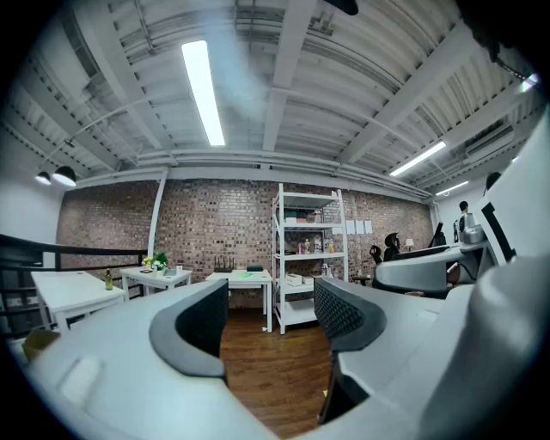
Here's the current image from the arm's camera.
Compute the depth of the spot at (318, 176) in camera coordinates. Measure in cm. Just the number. 266.2
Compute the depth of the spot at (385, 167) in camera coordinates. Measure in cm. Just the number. 277.4
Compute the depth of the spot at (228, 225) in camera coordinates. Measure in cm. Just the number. 206.4
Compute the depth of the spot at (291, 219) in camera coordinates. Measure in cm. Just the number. 167.4
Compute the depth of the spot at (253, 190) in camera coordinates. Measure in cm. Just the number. 228.1
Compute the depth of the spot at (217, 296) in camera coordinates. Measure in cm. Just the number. 7.0
